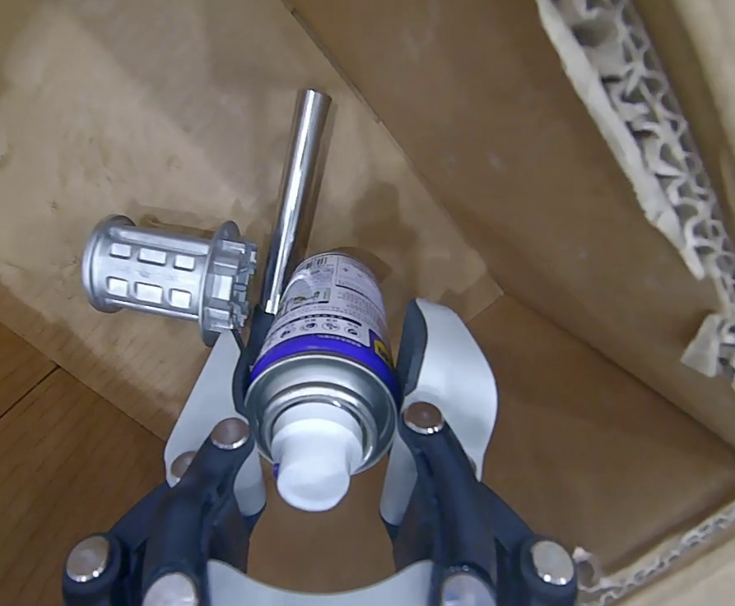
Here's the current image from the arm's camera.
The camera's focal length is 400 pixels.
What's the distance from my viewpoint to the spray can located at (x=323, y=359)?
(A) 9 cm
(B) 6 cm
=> A
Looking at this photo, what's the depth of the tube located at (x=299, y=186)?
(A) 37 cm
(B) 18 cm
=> B
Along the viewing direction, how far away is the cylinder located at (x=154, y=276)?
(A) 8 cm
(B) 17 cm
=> B
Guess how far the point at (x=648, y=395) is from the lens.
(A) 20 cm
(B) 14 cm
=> B
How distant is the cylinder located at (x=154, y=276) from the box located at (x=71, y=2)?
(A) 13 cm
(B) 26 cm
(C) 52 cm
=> A
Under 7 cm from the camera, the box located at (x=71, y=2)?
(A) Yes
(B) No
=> B
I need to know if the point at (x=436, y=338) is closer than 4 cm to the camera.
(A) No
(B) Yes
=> A
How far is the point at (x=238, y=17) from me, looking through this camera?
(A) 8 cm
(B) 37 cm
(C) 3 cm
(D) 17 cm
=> D
